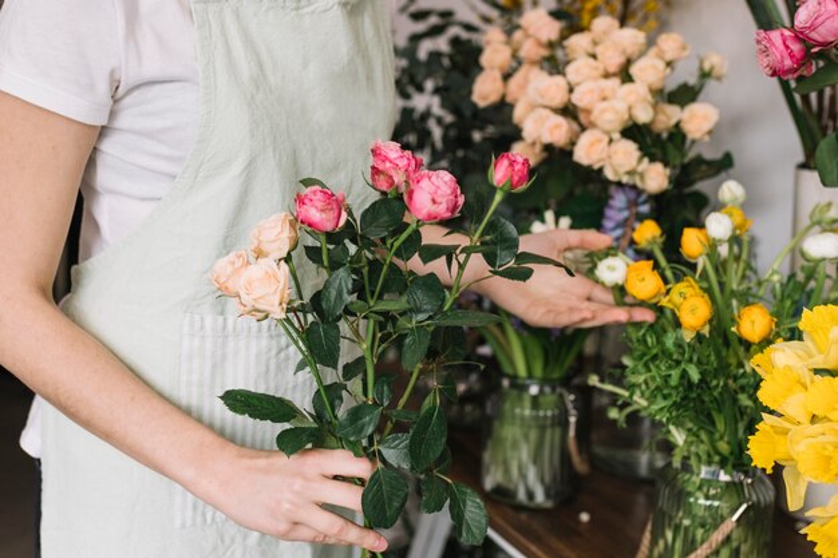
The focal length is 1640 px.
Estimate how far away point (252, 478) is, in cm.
138.8
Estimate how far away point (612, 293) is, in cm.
180.9
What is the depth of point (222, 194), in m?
1.533
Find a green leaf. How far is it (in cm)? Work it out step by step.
Pixel: (260, 406)
Edges: (220, 398), (304, 415)
Apparent size = √((304 - 220)² + (415 - 398)²) = 86 px
True size ≈ 7.2 cm
Depth = focal length · true size / apparent size = 1640 · 7.2 / 86 = 137.3 cm
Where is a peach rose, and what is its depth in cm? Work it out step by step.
Pixel: (265, 289)
Edges: (257, 317), (272, 260)
Apparent size = √((272 - 257)² + (317 - 260)²) = 59 px
True size ≈ 4.6 cm
Depth = focal length · true size / apparent size = 1640 · 4.6 / 59 = 127.9 cm
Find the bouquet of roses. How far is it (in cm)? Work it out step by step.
Pixel: (378, 319)
Edges: (370, 523), (390, 142)
Apparent size = √((390 - 370)² + (523 - 142)²) = 382 px
True size ≈ 31.6 cm
Depth = focal length · true size / apparent size = 1640 · 31.6 / 382 = 135.7 cm
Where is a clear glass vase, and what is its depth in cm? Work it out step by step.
Pixel: (528, 443)
Edges: (526, 506), (530, 380)
Apparent size = √((530 - 526)² + (506 - 380)²) = 126 px
True size ≈ 15.0 cm
Depth = focal length · true size / apparent size = 1640 · 15.0 / 126 = 195.2 cm
